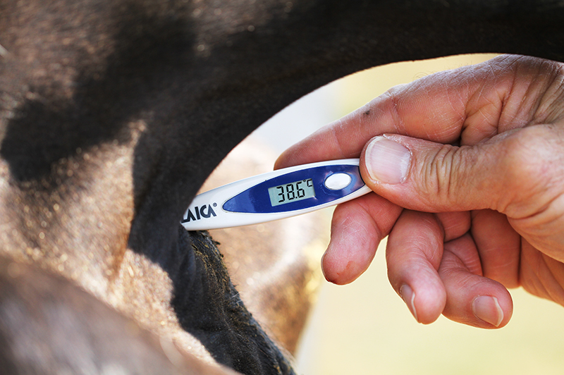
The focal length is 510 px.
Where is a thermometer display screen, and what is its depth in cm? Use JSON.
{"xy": [291, 192], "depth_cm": 21.2}
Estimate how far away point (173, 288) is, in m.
0.154
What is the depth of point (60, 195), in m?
0.141
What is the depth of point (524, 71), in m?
0.198
